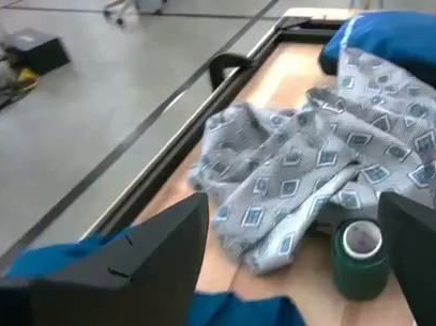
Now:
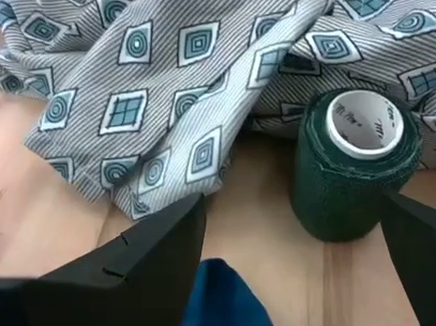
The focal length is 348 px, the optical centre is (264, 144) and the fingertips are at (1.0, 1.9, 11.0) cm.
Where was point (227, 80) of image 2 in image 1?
[300, 209]
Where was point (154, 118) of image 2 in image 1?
[266, 221]
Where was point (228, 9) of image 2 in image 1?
[304, 173]
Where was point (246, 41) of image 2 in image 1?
[311, 190]
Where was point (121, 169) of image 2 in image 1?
[248, 244]
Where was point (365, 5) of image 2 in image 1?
[376, 174]
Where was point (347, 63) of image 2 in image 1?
[356, 209]
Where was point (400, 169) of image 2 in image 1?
[374, 265]
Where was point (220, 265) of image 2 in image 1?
[287, 301]
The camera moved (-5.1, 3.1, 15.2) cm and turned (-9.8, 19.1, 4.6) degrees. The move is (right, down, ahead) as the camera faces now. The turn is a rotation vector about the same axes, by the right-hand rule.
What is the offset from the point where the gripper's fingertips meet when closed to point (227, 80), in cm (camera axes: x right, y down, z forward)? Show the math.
In image 1: (300, 209)
Lens distortion: small
With the camera's turn undone = (300, 209) rotated by (9.8, -19.1, -4.6) degrees = (185, 151)
Parallax in y = 151 - 80 = 71 px
Pixels from centre = 151 - 144 = 7 px
Depth = (focal length * move down - pixels from centre * move ahead) / parallax = (348 * 3.1 - 7 * 15.2) / 71 = (1078.8 - 106.4) / 71 = 972.4 / 71 = 13.7 cm
Right of the camera = (x - centre x) * depth / focal length = (227 - 264) * 13.7 / 348 = -1.5 cm
Down from the camera = (y - centre y) * depth / focal length = (80 - 144) * 13.7 / 348 = -2.5 cm
Offset = (right, down, depth) - fingertips = (-1.5, -2.5, 13.7) - (1.0, 1.9, 11.0) = (-2.5, -4.4, 2.7) cm
Is that point where the fingertips would close? no
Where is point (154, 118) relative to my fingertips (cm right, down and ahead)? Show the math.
In image 1: (266, 221)
Lens distortion: small
With the camera's turn undone = (266, 221) rotated by (9.8, -19.1, -4.6) degrees = (151, 167)
Parallax in y = 167 - 118 = 49 px
Pixels from centre = 167 - 144 = 23 px
Depth = (focal length * move down - pixels from centre * move ahead) / parallax = (348 * 3.1 - 23 * 15.2) / 49 = (1078.8 - 349.6) / 49 = 729.2 / 49 = 14.9 cm
Right of the camera = (x - centre x) * depth / focal length = (154 - 264) * 14.9 / 348 = -4.7 cm
Down from the camera = (y - centre y) * depth / focal length = (118 - 144) * 14.9 / 348 = -1.1 cm
Offset = (right, down, depth) - fingertips = (-4.7, -1.1, 14.9) - (1.0, 1.9, 11.0) = (-5.7, -3.0, 3.9) cm
Is that point where the fingertips would close? no
